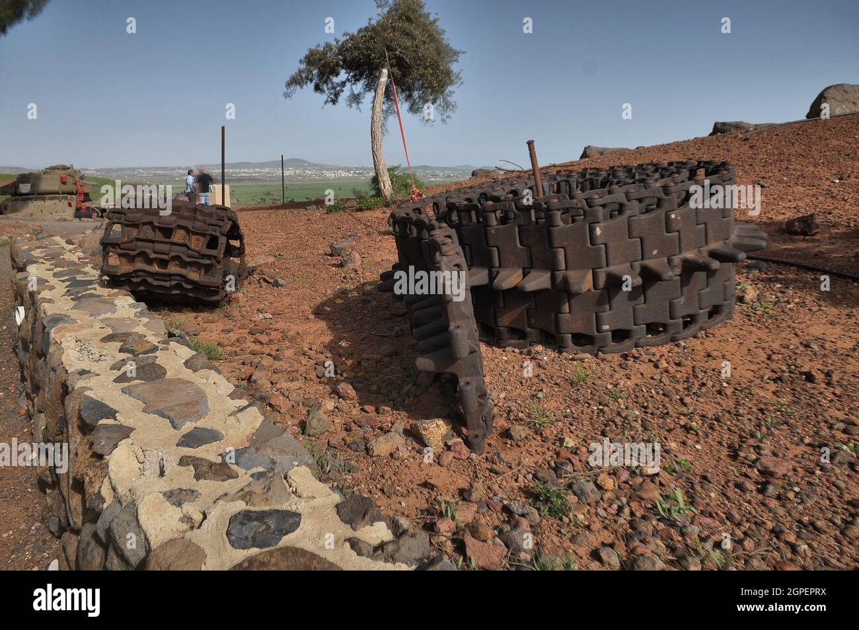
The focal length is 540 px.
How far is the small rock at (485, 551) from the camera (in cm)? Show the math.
Edge pixels: (464, 550), (507, 550)
Physical size ≈ 19.8 cm
Size in pixels = 507 − 464 = 43 px
Distance = focal length × physical size / size in pixels = 540 × 19.8 / 43 = 248.7 cm
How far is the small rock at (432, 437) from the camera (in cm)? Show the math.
Edge pixels: (409, 429), (451, 429)
Physical size ≈ 26.7 cm
Size in pixels = 451 − 409 = 42 px
Distance = focal length × physical size / size in pixels = 540 × 26.7 / 42 = 343.3 cm
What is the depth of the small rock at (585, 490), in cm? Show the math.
Edge pixels: (577, 480), (595, 503)
Physical size ≈ 15.9 cm
Size in pixels = √((595 − 577)² + (503 − 480)²) = 29 px
Distance = focal length × physical size / size in pixels = 540 × 15.9 / 29 = 296.1 cm
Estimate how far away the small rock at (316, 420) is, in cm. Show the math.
Edge pixels: (317, 403), (317, 437)
Physical size ≈ 23.2 cm
Size in pixels = 437 − 403 = 34 px
Distance = focal length × physical size / size in pixels = 540 × 23.2 / 34 = 368.5 cm
